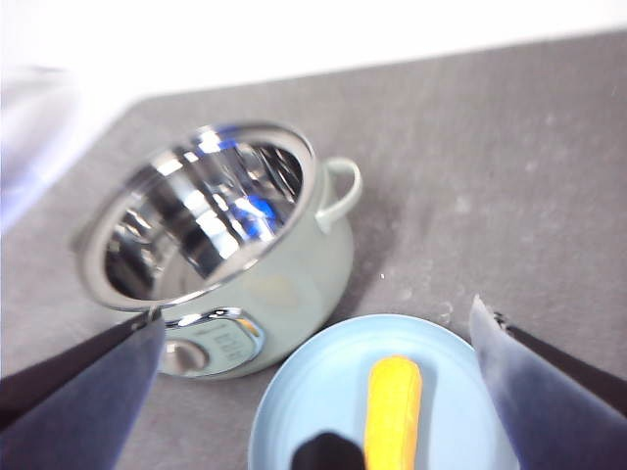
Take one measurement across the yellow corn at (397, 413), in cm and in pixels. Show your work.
Real size ≈ 3.7 cm
Edge pixels: (367, 411), (418, 415)
Size in pixels = sqrt((418 - 367)^2 + (415 - 411)^2) = 51 px
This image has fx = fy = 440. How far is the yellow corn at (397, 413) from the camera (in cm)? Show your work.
Depth = focal length * real size / size in pixels = 440 * 3.7 / 51 = 31.9 cm
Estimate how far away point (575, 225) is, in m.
0.418
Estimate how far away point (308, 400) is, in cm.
37.9
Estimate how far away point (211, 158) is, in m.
0.487
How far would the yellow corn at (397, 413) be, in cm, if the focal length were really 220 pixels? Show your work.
Depth = focal length * real size / size in pixels = 220 * 3.7 / 51 = 16.0 cm
